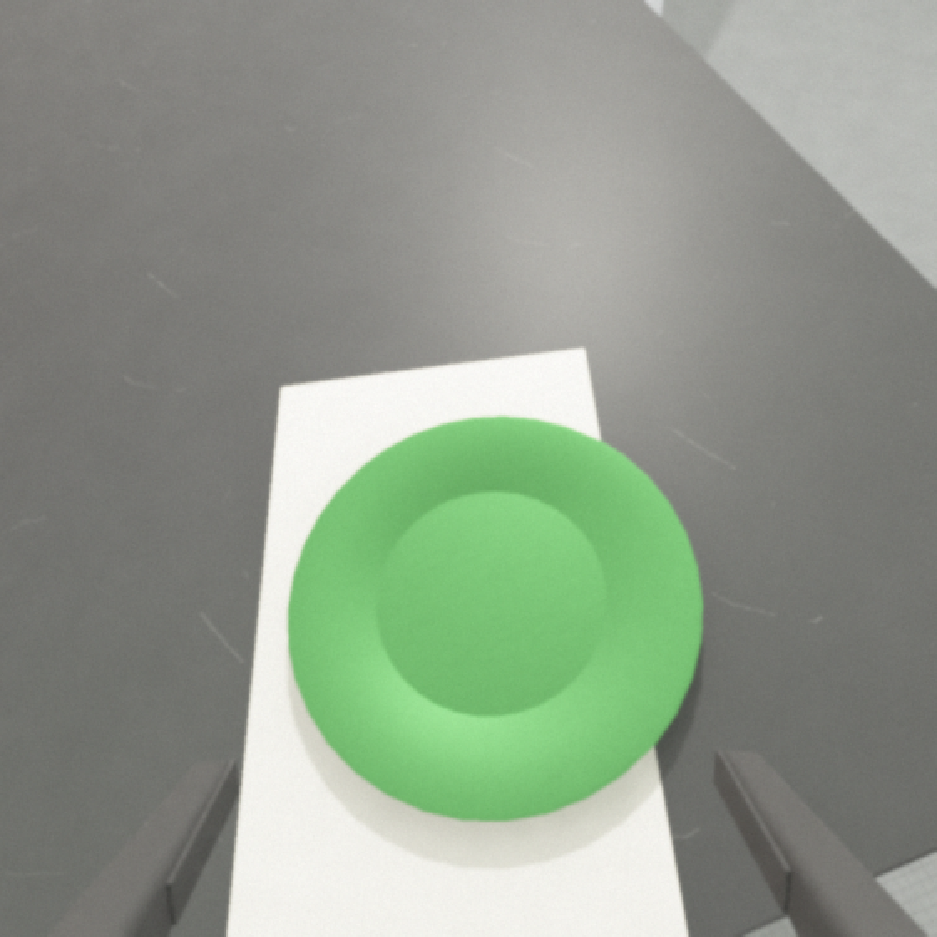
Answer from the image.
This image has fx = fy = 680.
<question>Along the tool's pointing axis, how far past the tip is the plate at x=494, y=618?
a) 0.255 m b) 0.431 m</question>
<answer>a) 0.255 m</answer>
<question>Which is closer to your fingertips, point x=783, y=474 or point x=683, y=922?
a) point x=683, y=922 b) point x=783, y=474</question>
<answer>a) point x=683, y=922</answer>
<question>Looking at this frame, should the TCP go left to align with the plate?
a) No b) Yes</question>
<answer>a) No</answer>
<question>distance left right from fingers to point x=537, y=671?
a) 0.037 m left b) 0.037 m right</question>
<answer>b) 0.037 m right</answer>
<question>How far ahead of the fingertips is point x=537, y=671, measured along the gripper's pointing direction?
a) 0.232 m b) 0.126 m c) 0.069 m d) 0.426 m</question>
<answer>a) 0.232 m</answer>
